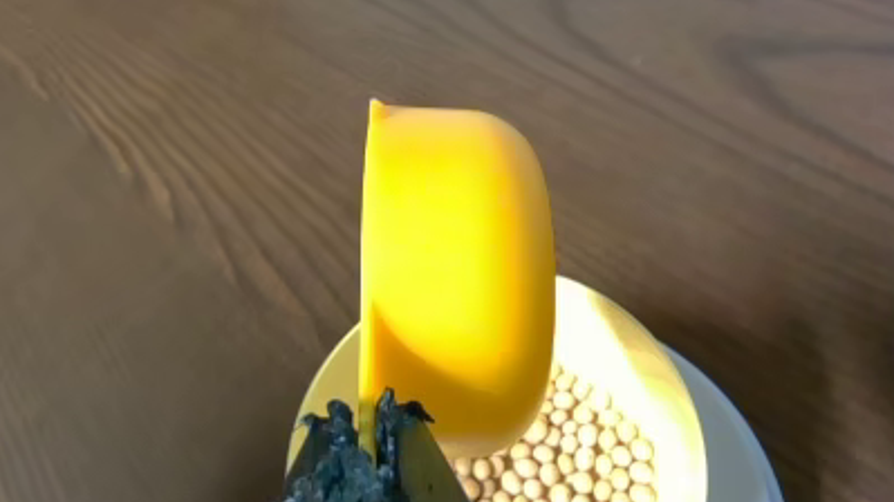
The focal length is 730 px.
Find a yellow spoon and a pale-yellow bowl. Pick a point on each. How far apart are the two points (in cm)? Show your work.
Yellow spoon: at (455, 265), depth ≈ 10.9 cm
Pale-yellow bowl: at (606, 348), depth ≈ 22.2 cm
Difference in the image plane ≈ 7.1 cm
Depth difference = 22.2 - 10.9 = 11.3 cm
Distance = √(difference in the image plane² + depth difference²) = √(7.1² + 11.3²) = 13.3 cm
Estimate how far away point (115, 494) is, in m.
0.342
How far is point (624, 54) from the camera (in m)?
0.381
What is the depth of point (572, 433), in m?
0.232
